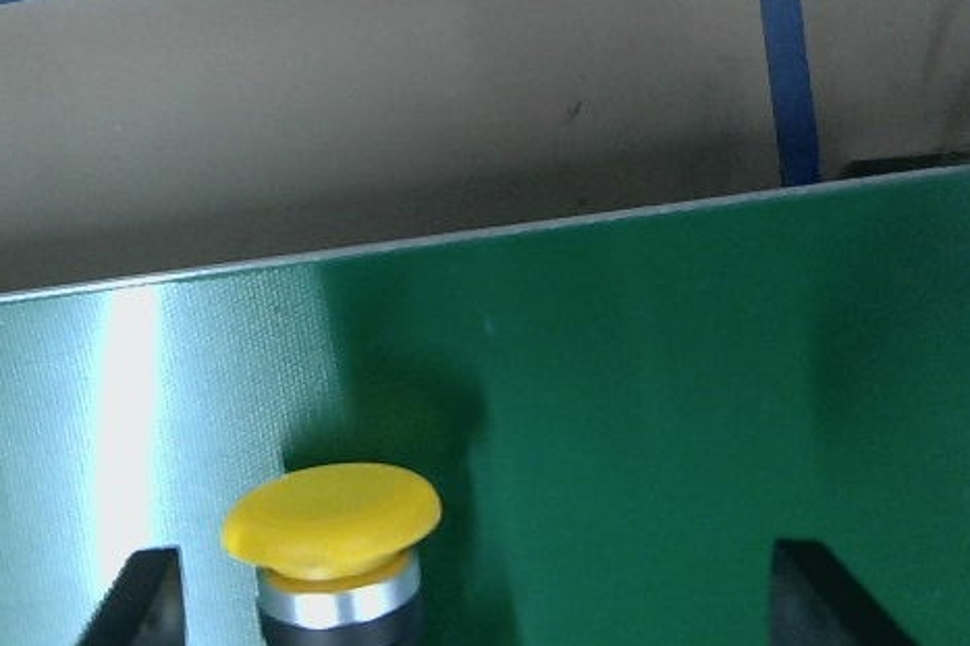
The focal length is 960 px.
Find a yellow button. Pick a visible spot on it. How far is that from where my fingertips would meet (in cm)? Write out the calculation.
Where the fingertips would meet: pixel (472, 572), depth ≈ 16.0 cm
Yellow button: pixel (337, 520), depth ≈ 16.7 cm
Ahead = object depth − fingertip depth = 16.7 − 16.0 = 0.7 cm
Right of the fingertips ≈ -2.3 cm
Down from the fingertips ≈ -0.6 cm
Distance = √(ahead² + right² + down²) = √(0.7² + (-2.3)² + (-0.6)²) = 2.5 cm
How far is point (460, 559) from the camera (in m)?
0.188
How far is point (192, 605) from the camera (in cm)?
19.3
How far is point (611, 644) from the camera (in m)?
0.185
